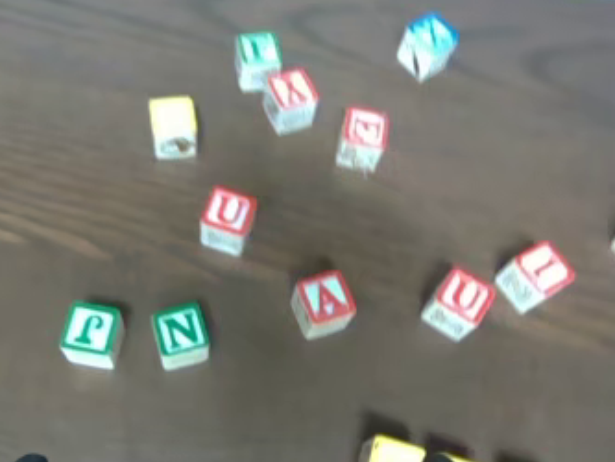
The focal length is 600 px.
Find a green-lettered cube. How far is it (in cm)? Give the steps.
Location: (95, 331)
Edge pixels: (85, 365), (100, 306)
Size in pixels = sqrt((100 - 85)^2 + (365 - 306)^2) = 61 px
Actual size ≈ 3.7 cm
Depth = focal length * actual size / size in pixels = 600 * 3.7 / 61 = 36.4 cm
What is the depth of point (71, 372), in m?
0.376
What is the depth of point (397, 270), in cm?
41.6
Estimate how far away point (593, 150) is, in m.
0.466
